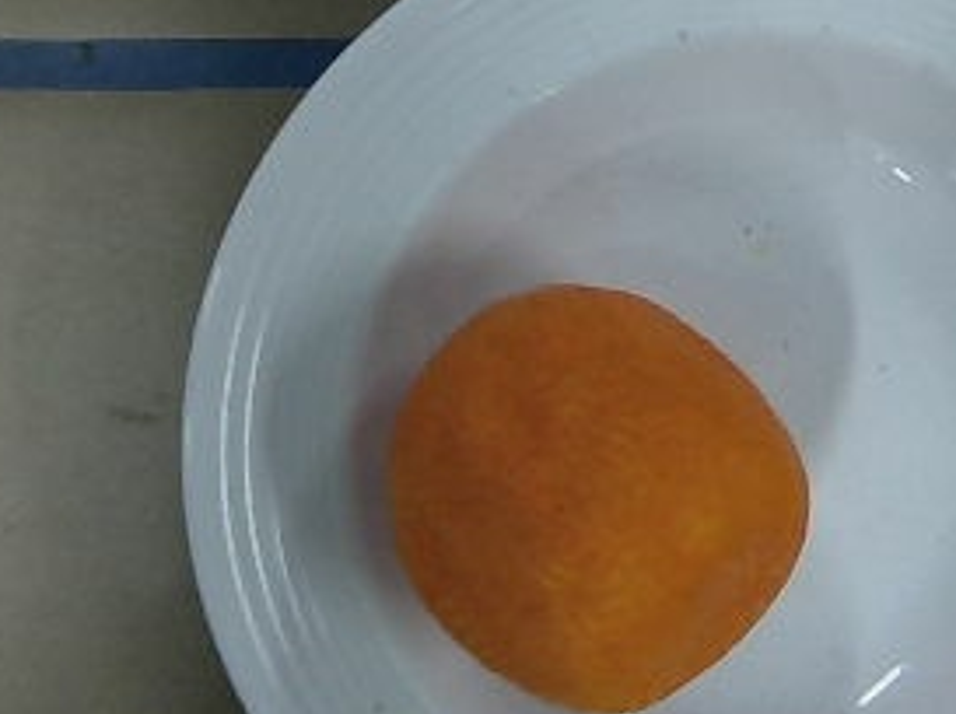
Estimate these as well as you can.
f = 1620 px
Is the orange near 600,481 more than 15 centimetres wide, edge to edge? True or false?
False.
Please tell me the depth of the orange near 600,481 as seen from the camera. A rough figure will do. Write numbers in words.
Thirty centimetres.
